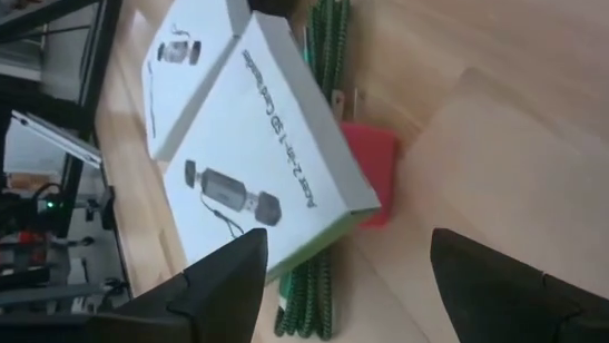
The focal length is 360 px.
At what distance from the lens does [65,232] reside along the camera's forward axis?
29.16 inches

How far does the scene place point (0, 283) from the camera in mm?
662

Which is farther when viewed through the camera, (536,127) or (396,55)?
(396,55)

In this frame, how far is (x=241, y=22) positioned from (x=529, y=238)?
0.162 m

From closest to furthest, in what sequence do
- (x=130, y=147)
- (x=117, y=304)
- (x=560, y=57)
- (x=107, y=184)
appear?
(x=560, y=57)
(x=117, y=304)
(x=130, y=147)
(x=107, y=184)

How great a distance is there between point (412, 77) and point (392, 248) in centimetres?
7.1

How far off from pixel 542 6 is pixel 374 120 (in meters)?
0.073

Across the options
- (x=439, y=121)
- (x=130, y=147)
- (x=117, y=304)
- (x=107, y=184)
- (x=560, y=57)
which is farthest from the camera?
(x=107, y=184)

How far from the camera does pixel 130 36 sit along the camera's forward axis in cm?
49.2

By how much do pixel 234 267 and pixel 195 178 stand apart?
115 millimetres

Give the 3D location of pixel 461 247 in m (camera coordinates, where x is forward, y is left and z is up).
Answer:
(0.088, -0.039, -0.019)

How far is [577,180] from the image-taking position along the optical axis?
0.102 m

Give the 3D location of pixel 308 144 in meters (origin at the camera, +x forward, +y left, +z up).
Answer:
(0.120, -0.002, 0.009)

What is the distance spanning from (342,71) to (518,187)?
0.098 metres

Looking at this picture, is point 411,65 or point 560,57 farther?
point 411,65

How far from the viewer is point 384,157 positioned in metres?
0.146

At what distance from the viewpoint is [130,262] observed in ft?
1.358

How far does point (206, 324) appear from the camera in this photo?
0.063 m

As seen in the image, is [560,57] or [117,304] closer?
[560,57]

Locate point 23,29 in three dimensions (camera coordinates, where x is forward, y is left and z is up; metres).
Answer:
(0.519, 0.391, 0.198)

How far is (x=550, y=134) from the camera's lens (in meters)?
0.109

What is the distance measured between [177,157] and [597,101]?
0.182m

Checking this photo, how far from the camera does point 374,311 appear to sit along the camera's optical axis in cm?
15.2
